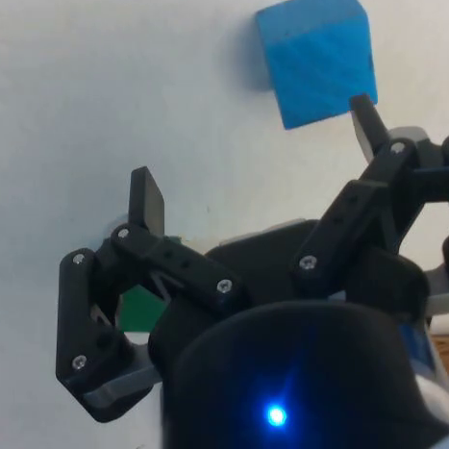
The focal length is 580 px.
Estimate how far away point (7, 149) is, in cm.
37.8
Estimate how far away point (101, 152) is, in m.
0.379
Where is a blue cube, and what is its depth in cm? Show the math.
Pixel: (315, 56)
Edge pixels: (268, 69), (370, 40)
Size in the image = sqrt((370 - 268)^2 + (69 - 40)^2) = 106 px
Physical size ≈ 4.9 cm
Depth = focal length * physical size / size in the image = 580 * 4.9 / 106 = 26.8 cm
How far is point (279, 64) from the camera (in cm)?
28.7
